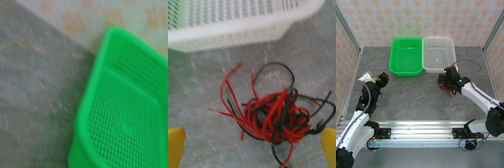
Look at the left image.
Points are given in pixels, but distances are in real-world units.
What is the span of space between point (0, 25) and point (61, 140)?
25.5cm

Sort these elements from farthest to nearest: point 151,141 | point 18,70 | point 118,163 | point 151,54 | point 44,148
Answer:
point 151,54 > point 151,141 > point 18,70 > point 118,163 > point 44,148

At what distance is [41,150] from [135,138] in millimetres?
198

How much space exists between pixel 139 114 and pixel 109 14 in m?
0.231

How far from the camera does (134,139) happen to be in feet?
1.496

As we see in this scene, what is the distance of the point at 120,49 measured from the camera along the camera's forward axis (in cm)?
54.9

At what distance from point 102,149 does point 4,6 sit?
358 millimetres

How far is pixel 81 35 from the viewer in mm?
579

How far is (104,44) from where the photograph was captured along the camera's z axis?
1.424ft

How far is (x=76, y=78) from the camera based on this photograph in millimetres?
494

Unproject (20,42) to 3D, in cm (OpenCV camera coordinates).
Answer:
(-12.0, -7.9, 47.4)

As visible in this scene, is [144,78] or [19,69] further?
[144,78]

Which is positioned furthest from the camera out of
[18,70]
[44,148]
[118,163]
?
[18,70]

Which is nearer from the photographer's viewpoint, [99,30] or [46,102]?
[46,102]

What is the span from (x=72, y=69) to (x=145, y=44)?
18.2 cm

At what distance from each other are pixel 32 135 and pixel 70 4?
318 millimetres

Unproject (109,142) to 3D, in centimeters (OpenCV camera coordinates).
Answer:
(4.6, 10.1, 41.6)

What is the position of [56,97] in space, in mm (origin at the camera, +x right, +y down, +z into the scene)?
(-48, 23, 429)

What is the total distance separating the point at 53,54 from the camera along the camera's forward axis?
0.505 metres

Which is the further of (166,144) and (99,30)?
(99,30)

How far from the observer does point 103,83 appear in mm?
524

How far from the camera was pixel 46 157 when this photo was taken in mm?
342

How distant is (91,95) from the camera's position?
32.3 centimetres
